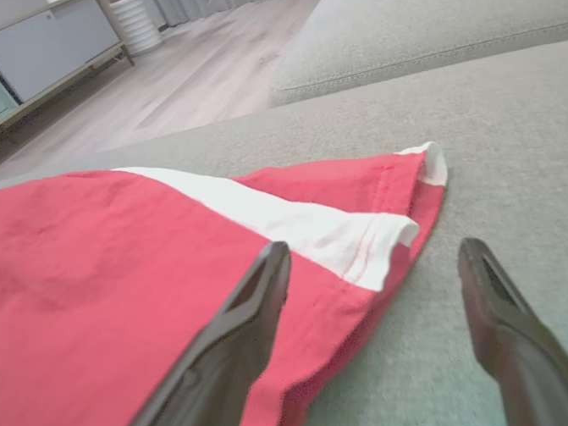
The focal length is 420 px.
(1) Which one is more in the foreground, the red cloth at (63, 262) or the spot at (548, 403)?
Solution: The spot at (548, 403), I think.
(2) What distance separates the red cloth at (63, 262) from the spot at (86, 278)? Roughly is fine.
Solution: Roughly 2 centimetres.
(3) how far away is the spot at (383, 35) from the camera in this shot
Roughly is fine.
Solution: Roughly 53 centimetres from the viewpoint.
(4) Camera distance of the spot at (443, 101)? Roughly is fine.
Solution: It's roughly 27 centimetres from the lens.
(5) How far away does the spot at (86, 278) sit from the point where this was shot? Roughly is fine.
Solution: Close to 21 centimetres.
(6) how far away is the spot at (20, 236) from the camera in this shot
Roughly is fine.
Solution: Maybe 24 centimetres.
